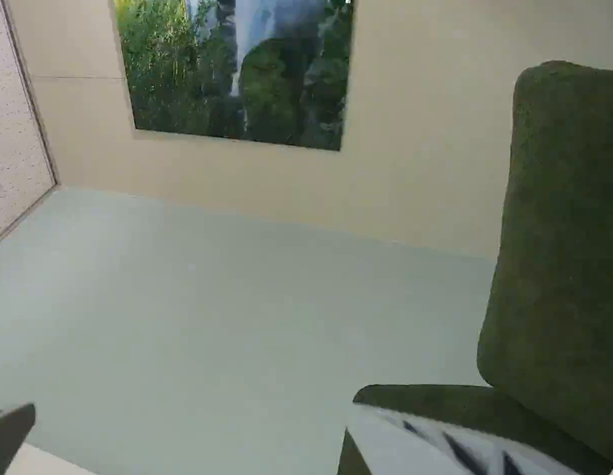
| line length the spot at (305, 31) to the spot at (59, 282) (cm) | 118.8 |
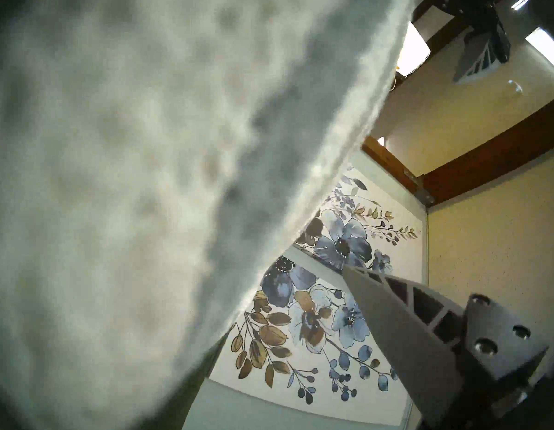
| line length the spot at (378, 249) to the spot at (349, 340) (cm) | 62.9 |
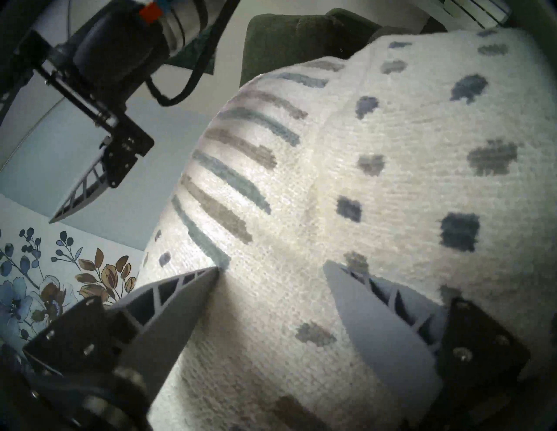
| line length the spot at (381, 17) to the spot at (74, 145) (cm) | 205.0 |
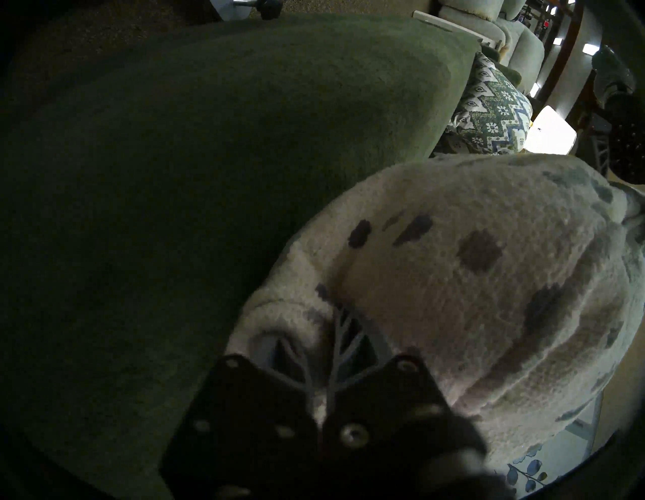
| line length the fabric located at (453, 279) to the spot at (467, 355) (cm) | 2.7 |
